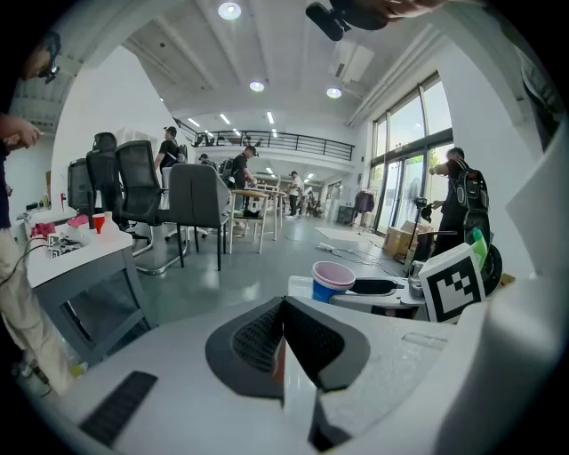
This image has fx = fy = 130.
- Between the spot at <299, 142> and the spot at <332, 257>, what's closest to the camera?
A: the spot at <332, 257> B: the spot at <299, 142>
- A
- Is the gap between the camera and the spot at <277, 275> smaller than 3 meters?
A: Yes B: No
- A
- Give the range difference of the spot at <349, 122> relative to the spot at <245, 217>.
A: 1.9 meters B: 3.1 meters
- B
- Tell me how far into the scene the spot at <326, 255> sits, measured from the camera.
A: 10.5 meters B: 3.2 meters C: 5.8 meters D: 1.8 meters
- D
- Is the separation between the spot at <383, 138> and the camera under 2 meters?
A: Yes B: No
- B
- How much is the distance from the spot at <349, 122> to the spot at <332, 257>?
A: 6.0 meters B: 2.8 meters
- A
